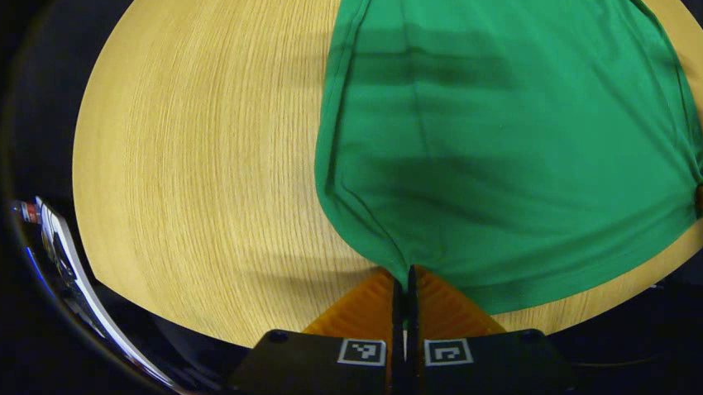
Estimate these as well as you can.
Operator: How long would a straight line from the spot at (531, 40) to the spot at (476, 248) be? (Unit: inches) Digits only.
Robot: 6.6
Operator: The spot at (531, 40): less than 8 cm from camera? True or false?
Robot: false
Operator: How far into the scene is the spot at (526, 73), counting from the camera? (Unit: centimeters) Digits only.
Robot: 12.5
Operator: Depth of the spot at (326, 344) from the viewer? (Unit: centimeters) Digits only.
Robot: 7.6
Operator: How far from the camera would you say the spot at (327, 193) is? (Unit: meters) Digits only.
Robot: 0.149
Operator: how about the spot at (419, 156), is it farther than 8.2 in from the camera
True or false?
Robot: false
